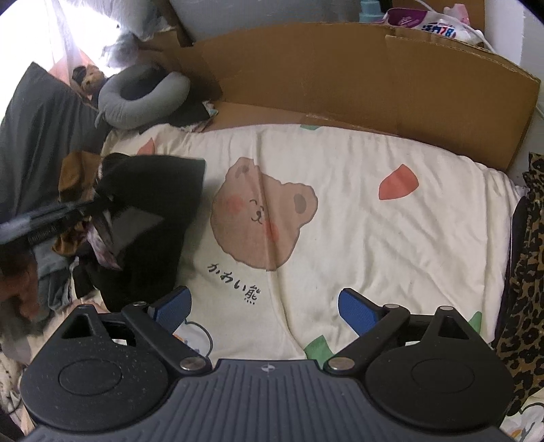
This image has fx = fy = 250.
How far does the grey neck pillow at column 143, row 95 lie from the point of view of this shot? about 23.3 inches
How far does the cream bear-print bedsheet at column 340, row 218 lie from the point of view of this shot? about 14.3 inches
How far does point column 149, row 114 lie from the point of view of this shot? about 22.8 inches
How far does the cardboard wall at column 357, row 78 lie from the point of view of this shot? about 14.8 inches
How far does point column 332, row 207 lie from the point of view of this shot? about 14.9 inches
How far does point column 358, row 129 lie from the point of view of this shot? about 17.9 inches
